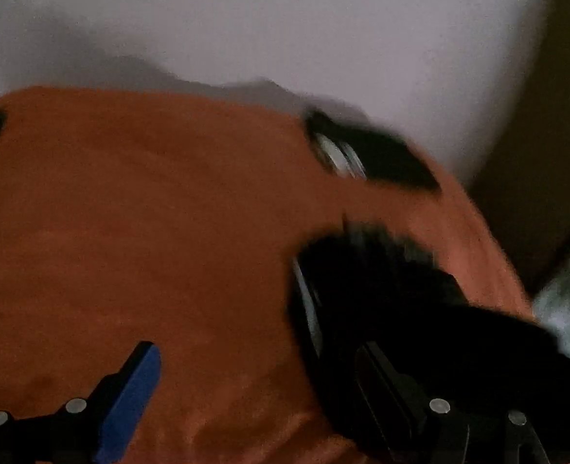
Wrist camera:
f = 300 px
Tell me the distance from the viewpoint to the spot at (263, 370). Around 11.6in
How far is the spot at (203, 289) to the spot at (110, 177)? Around 10.3in
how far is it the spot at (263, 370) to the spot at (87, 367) Around 7.4in
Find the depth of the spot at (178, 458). Around 8.0in
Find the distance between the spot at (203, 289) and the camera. Around 13.6in
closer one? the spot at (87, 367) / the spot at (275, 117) The spot at (87, 367)
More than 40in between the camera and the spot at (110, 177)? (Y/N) N
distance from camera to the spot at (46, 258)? Around 11.6in
